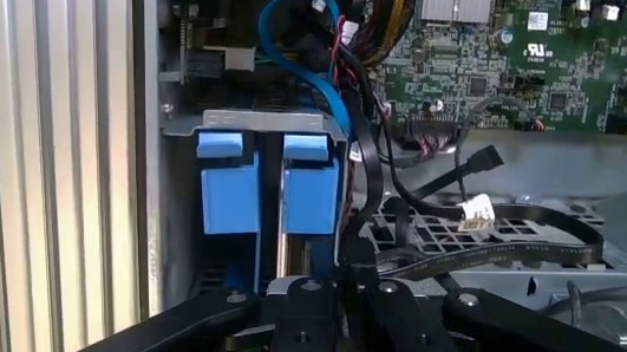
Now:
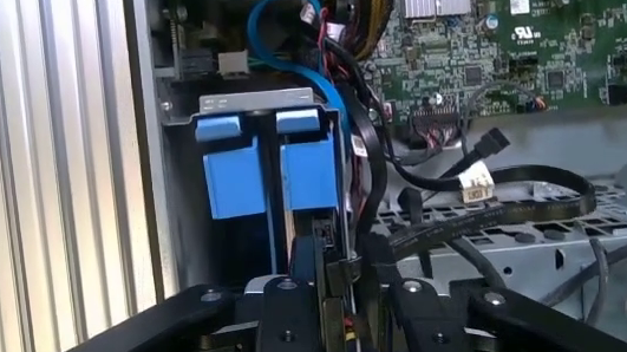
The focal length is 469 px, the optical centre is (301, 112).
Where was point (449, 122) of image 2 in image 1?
[446, 130]
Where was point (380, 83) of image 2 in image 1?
[384, 82]
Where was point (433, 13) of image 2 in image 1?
[449, 18]
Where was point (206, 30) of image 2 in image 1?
[215, 24]
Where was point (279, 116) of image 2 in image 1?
[287, 141]
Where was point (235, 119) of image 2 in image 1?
[239, 138]
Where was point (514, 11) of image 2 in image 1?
[531, 26]
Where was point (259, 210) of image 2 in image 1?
[251, 230]
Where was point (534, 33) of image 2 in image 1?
[546, 52]
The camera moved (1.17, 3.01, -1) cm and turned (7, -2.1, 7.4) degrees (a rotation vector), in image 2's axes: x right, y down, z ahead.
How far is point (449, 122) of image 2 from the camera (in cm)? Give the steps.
In image 1: (446, 130)
Lens distortion: small
Corrected for the turn = (446, 130) rotated by (-7, 2.1, -7.4) degrees = (471, 168)
Parallax in y = 168 − 122 = 46 px
Pixels from centre = 168 − 112 = 56 px
Depth = (focal length × move down − pixels from centre × move ahead) ÷ parallax = (469 × 3.01 − 56 × (-1)) ÷ 46 = (1411.69 − (-56)) ÷ 46 = 1467.69 ÷ 46 = 31.9 cm
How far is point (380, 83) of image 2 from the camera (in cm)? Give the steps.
In image 1: (384, 82)
Lens distortion: small
Corrected for the turn = (384, 82) rotated by (-7, 2.1, -7.4) degrees = (401, 128)
Parallax in y = 128 − 83 = 45 px
Pixels from centre = 128 − 112 = 16 px
Depth = (focal length × move down − pixels from centre × move ahead) ÷ parallax = (469 × 3.01 − 16 × (-1)) ÷ 45 = (1411.69 − (-16)) ÷ 45 = 1427.69 ÷ 45 = 31.7 cm
